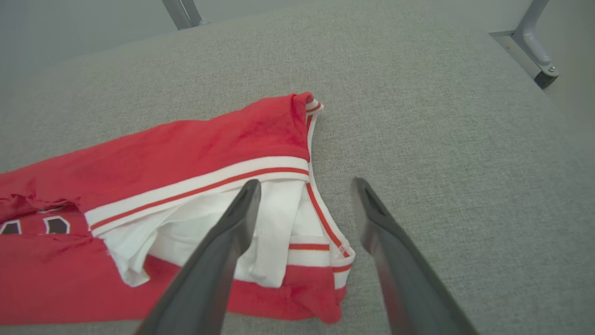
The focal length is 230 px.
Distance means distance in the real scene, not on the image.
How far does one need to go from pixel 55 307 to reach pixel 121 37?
642 mm

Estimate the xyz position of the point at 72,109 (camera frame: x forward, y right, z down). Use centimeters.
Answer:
(25.2, -25.7, -6.5)

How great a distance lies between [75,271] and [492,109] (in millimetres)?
351

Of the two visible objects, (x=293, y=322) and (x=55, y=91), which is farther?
(x=55, y=91)

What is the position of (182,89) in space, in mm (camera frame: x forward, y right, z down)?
(242, -121, -82)

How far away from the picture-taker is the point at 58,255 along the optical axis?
0.515 feet

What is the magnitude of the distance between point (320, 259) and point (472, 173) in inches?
5.20

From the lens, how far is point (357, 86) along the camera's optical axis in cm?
21.8

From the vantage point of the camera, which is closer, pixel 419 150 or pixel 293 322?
pixel 293 322

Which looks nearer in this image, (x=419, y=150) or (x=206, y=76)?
(x=419, y=150)

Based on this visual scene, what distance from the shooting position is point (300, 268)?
0.13m

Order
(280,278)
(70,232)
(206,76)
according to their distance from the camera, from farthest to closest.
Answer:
(206,76), (70,232), (280,278)

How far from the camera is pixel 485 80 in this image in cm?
21.2

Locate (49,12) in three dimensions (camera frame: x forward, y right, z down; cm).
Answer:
(47.7, -56.1, -35.0)

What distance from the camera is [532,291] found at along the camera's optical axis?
13.2 cm

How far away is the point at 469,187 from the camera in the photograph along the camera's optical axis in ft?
0.54

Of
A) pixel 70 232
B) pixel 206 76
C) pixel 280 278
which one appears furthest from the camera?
pixel 206 76

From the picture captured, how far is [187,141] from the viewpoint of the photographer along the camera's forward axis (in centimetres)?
18.6

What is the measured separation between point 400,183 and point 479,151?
71 mm

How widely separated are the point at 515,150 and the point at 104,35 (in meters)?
0.81

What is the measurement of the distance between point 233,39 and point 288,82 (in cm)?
11.3

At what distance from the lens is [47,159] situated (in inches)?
7.95

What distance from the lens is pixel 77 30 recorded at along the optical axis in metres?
0.52
